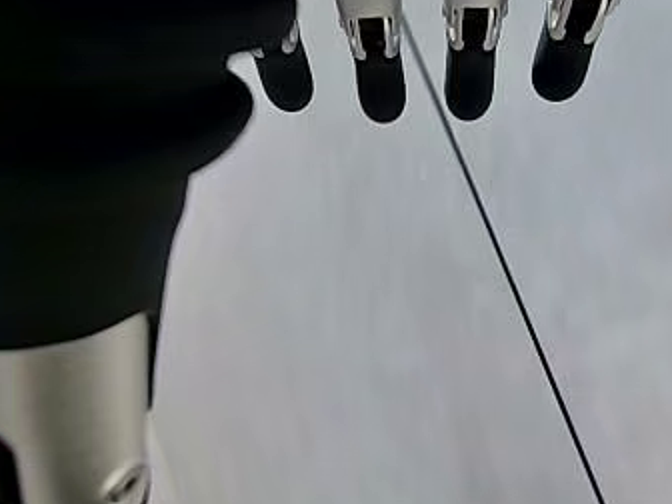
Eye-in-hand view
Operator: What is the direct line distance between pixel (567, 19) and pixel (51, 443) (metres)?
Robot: ~0.140m.
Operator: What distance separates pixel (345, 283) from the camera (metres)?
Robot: ~0.701m.
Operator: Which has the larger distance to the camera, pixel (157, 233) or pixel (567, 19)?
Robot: Pixel (567, 19).
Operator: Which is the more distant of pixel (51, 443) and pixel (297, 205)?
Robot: Pixel (297, 205).
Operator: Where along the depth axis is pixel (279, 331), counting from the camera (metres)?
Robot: ~0.822m.
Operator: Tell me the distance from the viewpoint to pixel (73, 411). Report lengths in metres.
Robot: ~0.089m.
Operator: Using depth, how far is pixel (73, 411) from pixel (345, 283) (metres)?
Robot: ~0.614m.
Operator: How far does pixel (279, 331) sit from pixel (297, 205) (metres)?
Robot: ~0.174m.
